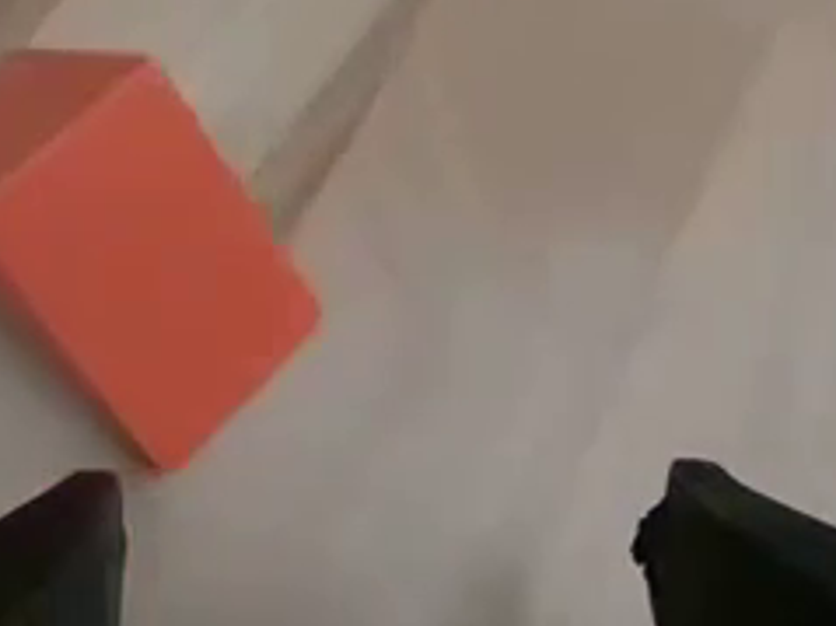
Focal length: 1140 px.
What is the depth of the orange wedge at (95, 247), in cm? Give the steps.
Actual size ≈ 3.1 cm
Opposite edges: (18, 327), (206, 134)
Size in pixels = √((206 - 18)² + (327 - 134)²) = 269 px
Depth = focal length × actual size / size in pixels = 1140 × 3.1 / 269 = 13.1 cm
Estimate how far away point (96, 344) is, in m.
0.131
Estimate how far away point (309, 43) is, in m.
0.166
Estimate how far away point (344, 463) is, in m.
0.144
